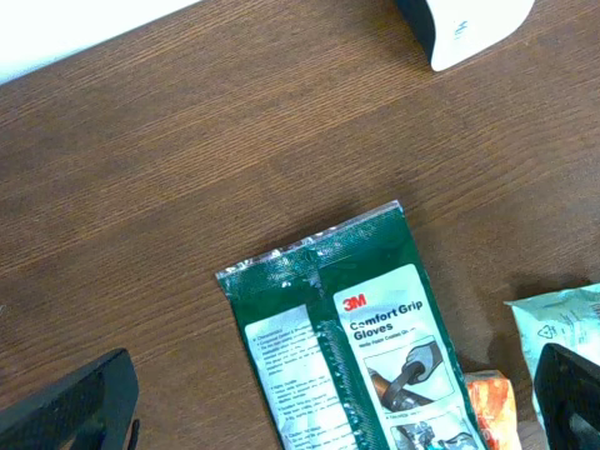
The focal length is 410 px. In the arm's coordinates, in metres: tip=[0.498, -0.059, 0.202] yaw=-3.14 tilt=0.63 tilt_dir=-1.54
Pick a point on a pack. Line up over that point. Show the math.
Pack: pixel (350, 348)
Spot straight below the gripper: (341, 321)
Gap right in the image ≈ 0.006 m
Gap up in the image ≈ -0.018 m
Image right, in the arm's axes = (cos(yaw), sin(yaw)) = (cos(-3.14), sin(-3.14)) = (-1.000, -0.002)
Image up, in the arm's axes = (-sin(yaw), cos(yaw)) = (0.002, -1.000)
Move = gap right × image right + gap up × image up = 0.006 × (-1.000, -0.002) + (-0.018) × (0.002, -1.000) = (-0.006, 0.018) m
Target = tip + move = (0.498, -0.059) + (-0.006, 0.018) = (0.492, -0.041) m
Length of the move = √((-0.006)² + 0.018²) = 0.019 m
Already lined up (within 0.02 m)? 0.019 < 0.02, so yes
